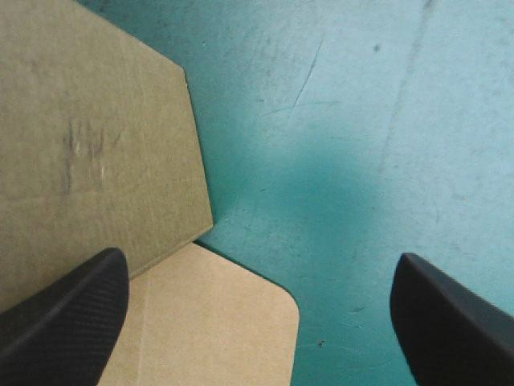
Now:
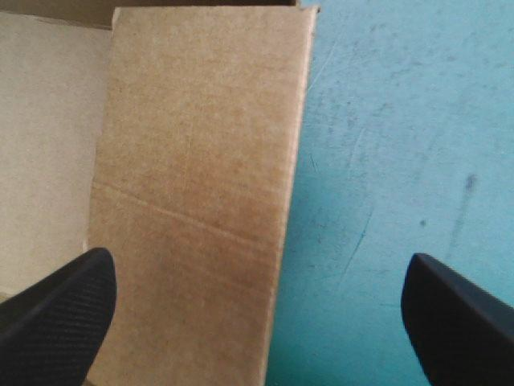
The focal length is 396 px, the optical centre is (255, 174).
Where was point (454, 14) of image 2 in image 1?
out of view
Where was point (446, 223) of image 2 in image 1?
[403, 47]
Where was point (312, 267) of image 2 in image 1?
[261, 101]
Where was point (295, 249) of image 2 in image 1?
[244, 83]
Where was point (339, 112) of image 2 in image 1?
out of view
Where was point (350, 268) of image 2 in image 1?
[300, 100]
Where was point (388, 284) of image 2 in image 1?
[339, 116]
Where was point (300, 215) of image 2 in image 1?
[249, 48]
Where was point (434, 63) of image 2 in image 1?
out of view
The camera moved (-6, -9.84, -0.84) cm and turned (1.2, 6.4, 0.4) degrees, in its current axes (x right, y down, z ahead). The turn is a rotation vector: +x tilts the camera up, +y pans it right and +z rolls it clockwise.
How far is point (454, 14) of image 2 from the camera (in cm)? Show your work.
In image 1: out of view, so can't triangulate
Depth ≈ 24.4 cm
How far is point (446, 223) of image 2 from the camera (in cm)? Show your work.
In image 1: (403, 47)
Lens distortion: small
With the camera's turn undone = (403, 47) rotated by (-1.2, -6.4, -0.4) degrees = (353, 59)
Shift in y = 59 - 223 = -164 px
Pixels from centre = 59 - 174 = -115 px
Depth = (focal length × move down - pixels from centre × move ahead) / shift = (396 × (-9.84) - (-115) × (-0.84)) / (-164) = (-3896.64 - 96.6) / (-164) = -3993.24 / (-164) = 24.3 cm
